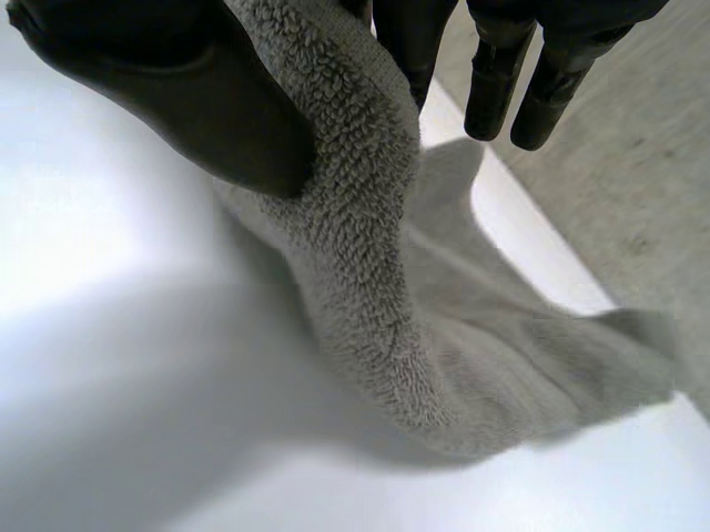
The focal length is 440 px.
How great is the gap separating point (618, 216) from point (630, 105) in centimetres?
14.8

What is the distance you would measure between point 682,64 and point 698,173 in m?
0.14

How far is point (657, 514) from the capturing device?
375 millimetres

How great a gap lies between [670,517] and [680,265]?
1.030ft

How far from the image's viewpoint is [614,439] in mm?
400

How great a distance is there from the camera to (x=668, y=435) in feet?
1.54

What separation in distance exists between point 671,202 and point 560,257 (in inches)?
5.92

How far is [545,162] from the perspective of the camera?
0.66 meters

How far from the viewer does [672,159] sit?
1.818ft

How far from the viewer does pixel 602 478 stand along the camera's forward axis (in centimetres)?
35.8

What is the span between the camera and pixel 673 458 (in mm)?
450

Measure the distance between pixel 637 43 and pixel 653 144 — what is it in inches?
5.34

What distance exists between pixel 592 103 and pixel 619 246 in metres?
0.20

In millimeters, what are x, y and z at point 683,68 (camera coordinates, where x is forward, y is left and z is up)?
(541, -415, 243)

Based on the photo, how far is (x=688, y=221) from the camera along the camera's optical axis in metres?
0.55

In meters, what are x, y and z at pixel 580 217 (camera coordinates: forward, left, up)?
(0.631, -0.333, 0.065)

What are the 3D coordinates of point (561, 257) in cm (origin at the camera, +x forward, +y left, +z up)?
(59.6, -28.9, 0.6)

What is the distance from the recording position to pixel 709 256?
538mm
